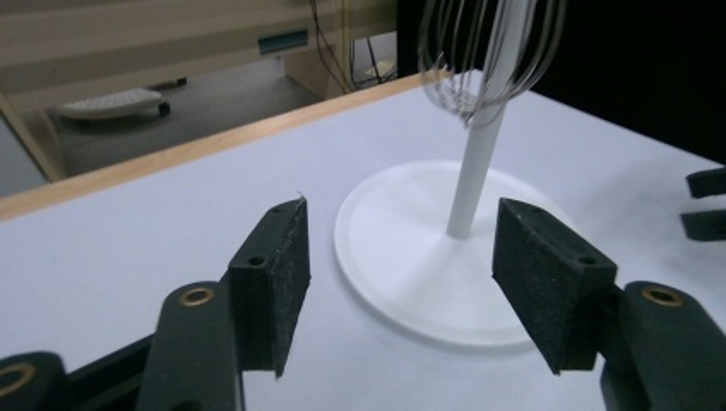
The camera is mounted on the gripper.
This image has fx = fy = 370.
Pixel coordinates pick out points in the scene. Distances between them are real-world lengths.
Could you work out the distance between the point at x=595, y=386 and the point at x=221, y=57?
Estimated: 1479 mm.

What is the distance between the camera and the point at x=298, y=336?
The camera is 251 mm from the point at x=298, y=336.

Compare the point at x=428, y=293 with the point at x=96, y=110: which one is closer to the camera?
I'd say the point at x=428, y=293.

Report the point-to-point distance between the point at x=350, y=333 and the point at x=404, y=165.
195 mm or so.

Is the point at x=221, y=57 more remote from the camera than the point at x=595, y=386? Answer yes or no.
Yes

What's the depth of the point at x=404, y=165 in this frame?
About 390 mm from the camera.

